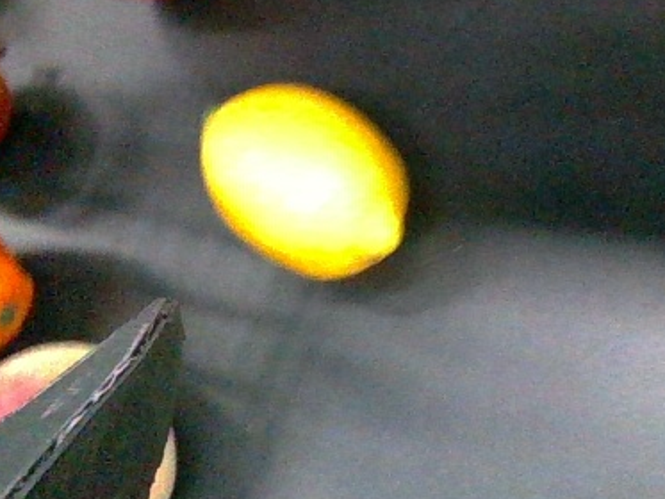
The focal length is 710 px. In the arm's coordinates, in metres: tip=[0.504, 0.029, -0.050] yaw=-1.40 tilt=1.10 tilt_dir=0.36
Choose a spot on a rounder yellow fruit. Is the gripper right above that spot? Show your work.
Rounder yellow fruit: at (303, 177)
Going straight down, the gripper lands at: (603, 482)
Error right in the picture ~ -0.083 m
Error up in the picture ~ 0.094 m
Picture right, in the arm's axes = (cos(yaw), sin(yaw)) = (cos(-1.40), sin(-1.40)) = (0.170, -0.985)
Picture up, in the arm's axes = (-sin(yaw), cos(yaw)) = (0.985, 0.170)
Move = error right * picture right + error up * picture up = -0.083 * (0.170, -0.985) + 0.094 * (0.985, 0.170) = (0.078, 0.098) m
Goal = tip + move = (0.504, 0.029) + (0.078, 0.098) = (0.582, 0.127) m
Length of the move = sqrt(0.078**2 + 0.098**2) = 0.125 m
Lined up (within 0.02 m)? 0.125 >= 0.02, so no
